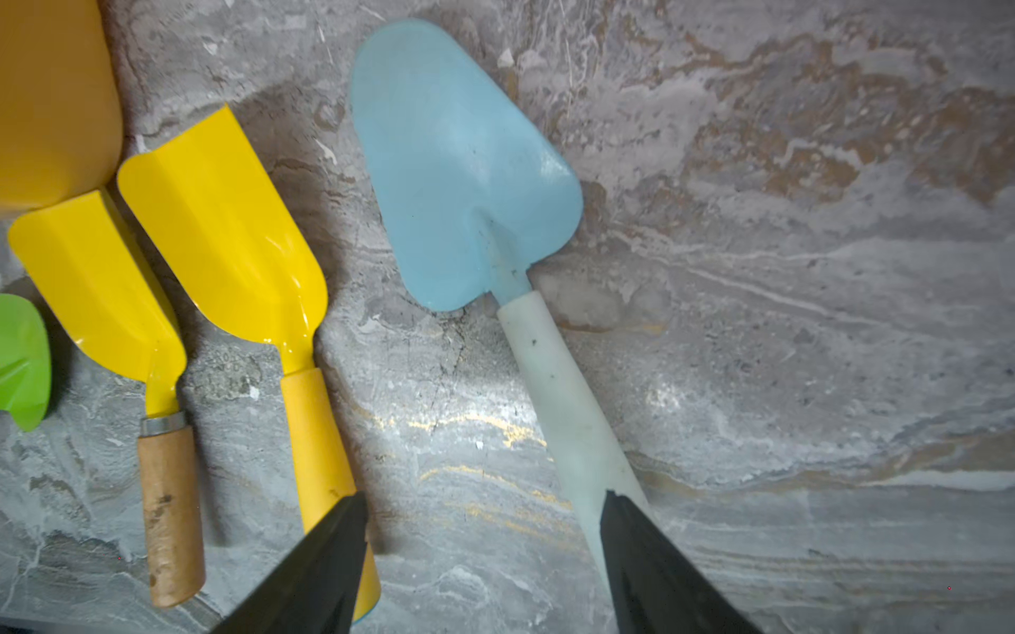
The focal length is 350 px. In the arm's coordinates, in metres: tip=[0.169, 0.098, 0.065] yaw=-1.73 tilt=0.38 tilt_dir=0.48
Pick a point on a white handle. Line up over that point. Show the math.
White handle: pixel (583, 445)
Where the gripper would land: (521, 416)
Offset right in the picture ≈ 0.025 m
Offset up in the picture ≈ 0.005 m (as if seen from straight overhead; perspective puts the point's pixel below the landing spot)
Picture right, in the arm's axes = (cos(yaw), sin(yaw)) = (cos(-1.73), sin(-1.73)) = (-0.159, -0.987)
Picture up, in the arm's axes = (-sin(yaw), cos(yaw)) = (0.987, -0.159)
Move = offset right × picture right + offset up × picture up = 0.025 × (-0.159, -0.987) + 0.005 × (0.987, -0.159) = (0.001, -0.025) m
Goal = tip + move = (0.169, 0.098) + (0.001, -0.025) = (0.170, 0.073) m
Length of the move = √(0.001² + (-0.025)²) = 0.025 m
Lined up to begin with (within 0.02 m)? 0.025 ≥ 0.02, so no
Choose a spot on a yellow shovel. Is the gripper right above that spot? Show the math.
Yellow shovel: pixel (199, 192)
Where the gripper would land: (521, 416)
Offset right in the picture ≈ -0.141 m
Offset up in the picture ≈ 0.089 m
Picture right, in the arm's axes = (cos(yaw), sin(yaw)) = (cos(-1.73), sin(-1.73)) = (-0.159, -0.987)
Picture up, in the arm's axes = (-sin(yaw), cos(yaw)) = (0.987, -0.159)
Move = offset right × picture right + offset up × picture up = -0.141 × (-0.159, -0.987) + 0.089 × (0.987, -0.159) = (0.110, 0.125) m
Goal = tip + move = (0.169, 0.098) + (0.110, 0.125) = (0.279, 0.223) m
Length of the move = √(0.110² + 0.125²) = 0.167 m
Lined up (within 0.02 m)? 0.167 ≥ 0.02, so no
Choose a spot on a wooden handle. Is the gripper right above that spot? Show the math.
Wooden handle: pixel (167, 460)
Where the gripper would land: (521, 416)
Offset right in the picture ≈ -0.181 m
Offset up in the picture ≈ -0.035 m
Picture right, in the arm's axes = (cos(yaw), sin(yaw)) = (cos(-1.73), sin(-1.73)) = (-0.159, -0.987)
Picture up, in the arm's axes = (-sin(yaw), cos(yaw)) = (0.987, -0.159)
Move = offset right × picture right + offset up × picture up = -0.181 × (-0.159, -0.987) + (-0.035) × (0.987, -0.159) = (-0.006, 0.184) m
Goal = tip + move = (0.169, 0.098) + (-0.006, 0.184) = (0.163, 0.282) m
Length of the move = √((-0.006)² + 0.184²) = 0.184 m
Lined up (within 0.02 m)? 0.184 ≥ 0.02, so no
